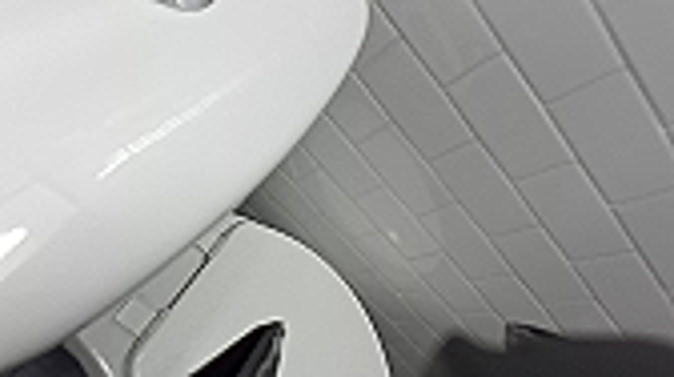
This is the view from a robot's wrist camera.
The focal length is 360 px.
Question: I'd like the distance from the camera to the surface at x=451, y=18.
Answer: 38.6 cm

Question: If you measured from the camera, how much farther would the surface at x=242, y=246 be than the surface at x=455, y=102?
Answer: 11.2 cm

Question: distance the lid located at x=302, y=290 and the surface at x=607, y=258
Answer: 42.9 cm

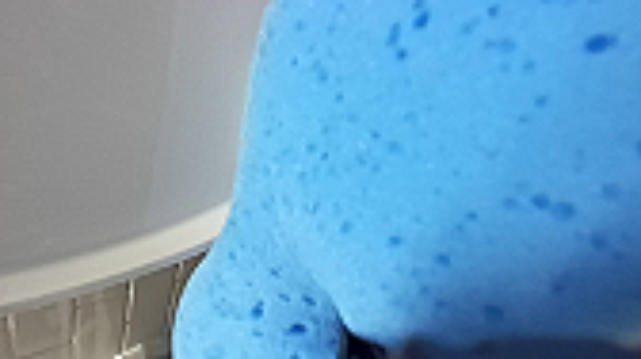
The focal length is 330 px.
Question: I'd like the distance from the camera to the surface at x=112, y=341.
Answer: 62.8 cm

Question: distance the surface at x=66, y=334 and the surface at x=135, y=315
Answer: 10.7 cm

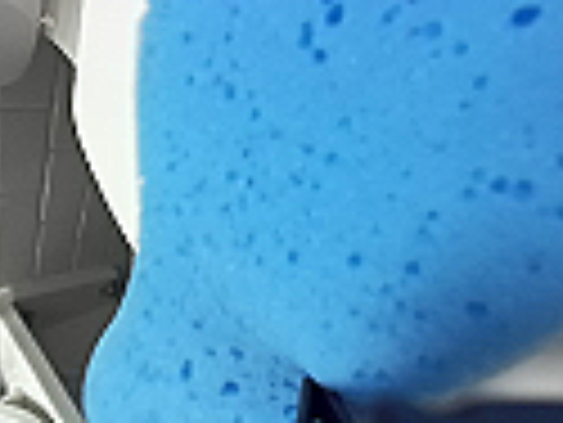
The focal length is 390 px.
Question: I'd like the distance from the camera to the surface at x=92, y=245.
Answer: 85.7 cm

Question: distance the surface at x=20, y=146 and the surface at x=56, y=285
Answer: 35.1 cm

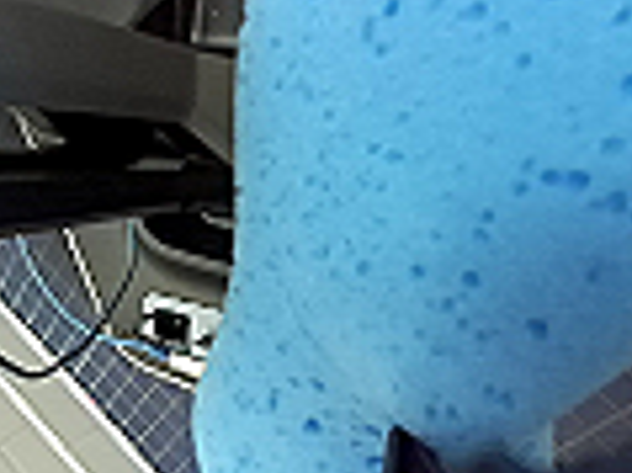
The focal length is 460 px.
Question: I'd like the distance from the camera to the surface at x=39, y=321.
Answer: 108.7 cm

Question: distance the surface at x=39, y=321 and the surface at x=98, y=279
Answer: 75.2 cm

